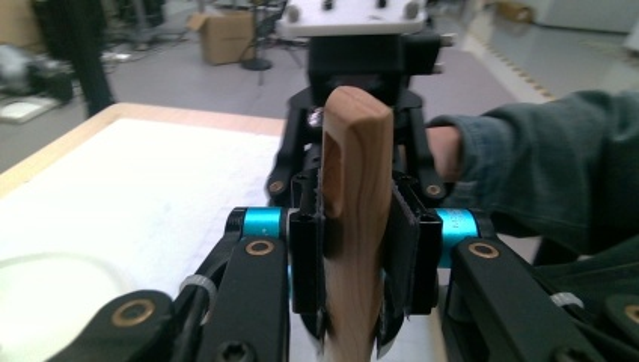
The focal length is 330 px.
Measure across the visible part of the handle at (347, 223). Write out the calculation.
Real size ≈ 1.5 cm
Endpoints: (326, 223), (385, 225)
Apparent size = √((385 − 326)² + (225 − 223)²) = 59 px
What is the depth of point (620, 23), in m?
3.626
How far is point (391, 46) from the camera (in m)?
0.139
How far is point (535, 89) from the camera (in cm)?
267.9
